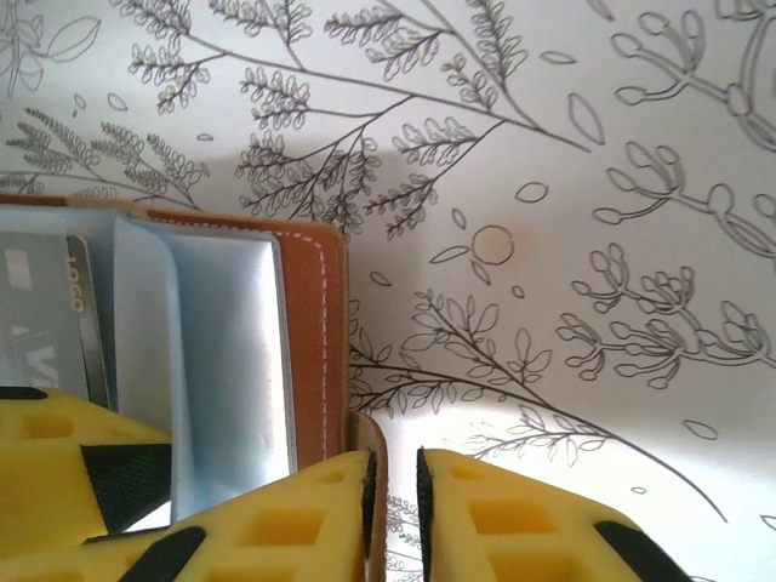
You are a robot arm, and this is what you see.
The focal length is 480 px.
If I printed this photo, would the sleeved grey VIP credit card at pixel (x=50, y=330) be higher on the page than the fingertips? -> yes
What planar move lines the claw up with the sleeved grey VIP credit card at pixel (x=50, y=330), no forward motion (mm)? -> 100 millimeters left, 4 millimeters up
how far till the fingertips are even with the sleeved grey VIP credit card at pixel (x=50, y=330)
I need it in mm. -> 50 millimeters
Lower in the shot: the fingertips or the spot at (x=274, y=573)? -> the spot at (x=274, y=573)
